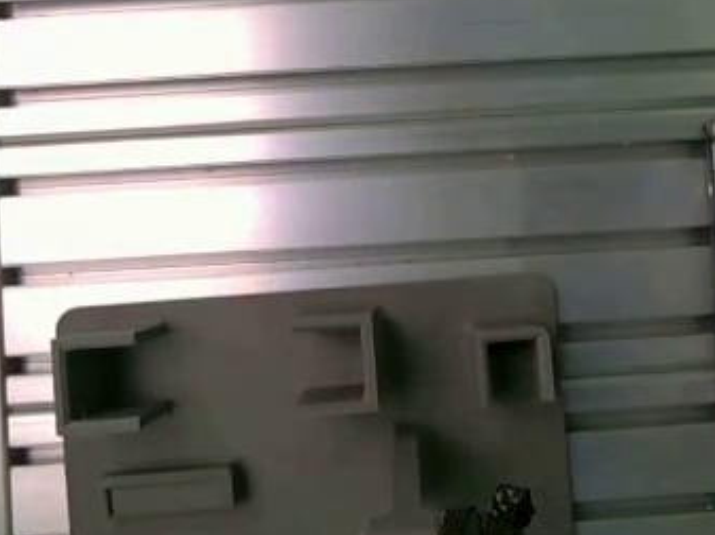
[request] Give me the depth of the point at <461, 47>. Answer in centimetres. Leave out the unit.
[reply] 37.0
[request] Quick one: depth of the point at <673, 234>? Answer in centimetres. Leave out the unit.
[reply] 36.8
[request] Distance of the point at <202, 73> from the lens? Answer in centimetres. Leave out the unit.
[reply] 37.9
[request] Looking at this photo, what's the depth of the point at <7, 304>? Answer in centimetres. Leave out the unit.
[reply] 38.8
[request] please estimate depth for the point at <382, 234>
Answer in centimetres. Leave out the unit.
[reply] 37.6
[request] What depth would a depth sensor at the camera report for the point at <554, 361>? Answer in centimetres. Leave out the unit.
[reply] 37.2
